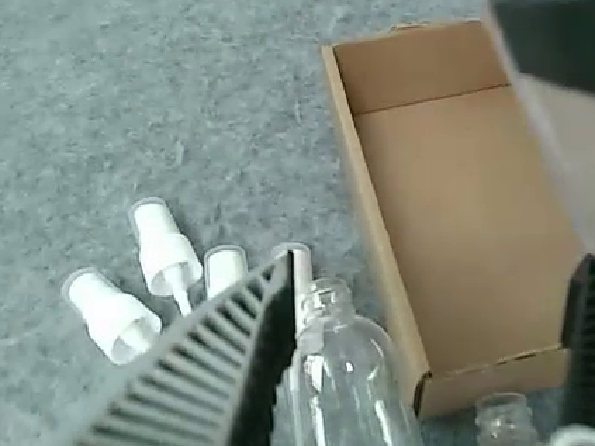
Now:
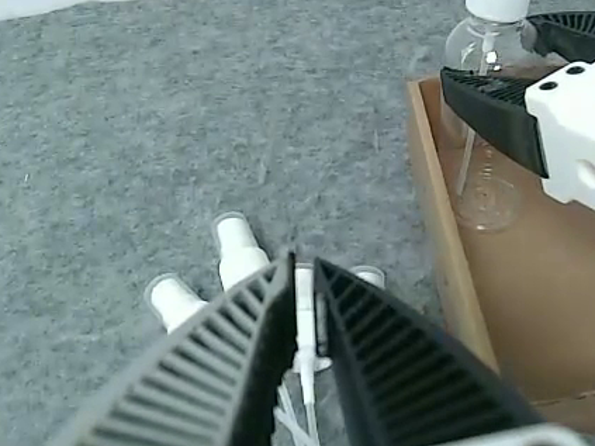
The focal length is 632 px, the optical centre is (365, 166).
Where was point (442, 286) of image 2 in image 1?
[368, 256]
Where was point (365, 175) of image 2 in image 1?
[287, 146]
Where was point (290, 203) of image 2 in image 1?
[212, 182]
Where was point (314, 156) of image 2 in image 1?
[234, 131]
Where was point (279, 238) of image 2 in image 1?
[201, 220]
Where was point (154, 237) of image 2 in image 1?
[69, 229]
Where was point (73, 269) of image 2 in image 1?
out of view
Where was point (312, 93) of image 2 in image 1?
[230, 63]
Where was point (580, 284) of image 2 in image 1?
[506, 241]
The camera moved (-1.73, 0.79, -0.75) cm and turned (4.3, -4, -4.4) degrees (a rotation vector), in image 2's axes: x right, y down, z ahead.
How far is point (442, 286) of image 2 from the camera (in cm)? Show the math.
Match in image 1: (368, 256)
Lens distortion: small
Corrected for the turn = (368, 256) rotated by (-4.3, 4, 4.4) degrees = (404, 307)
Disparity in x = 404 - 442 = -38 px
Pixels from centre = 404 - 365 = 39 px
Depth = (focal length × move right - pixels from centre × move ahead) / disparity = (632 × (-1.73) - 39 × (-0.75)) / (-38) = (-1093.36 - (-29.25)) / (-38) = -1064.11 / (-38) = 28.0 cm
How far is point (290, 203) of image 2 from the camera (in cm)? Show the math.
Match in image 1: (212, 182)
Lens distortion: small
Corrected for the turn = (212, 182) rotated by (-4.3, 4, 4.4) degrees = (255, 219)
Disparity in x = 255 - 290 = -35 px
Pixels from centre = 255 - 365 = -110 px
Depth = (focal length × move right - pixels from centre × move ahead) / disparity = (632 × (-1.73) - (-110) × (-0.75)) / (-35) = (-1093.36 - 82.5) / (-35) = -1175.86 / (-35) = 33.6 cm
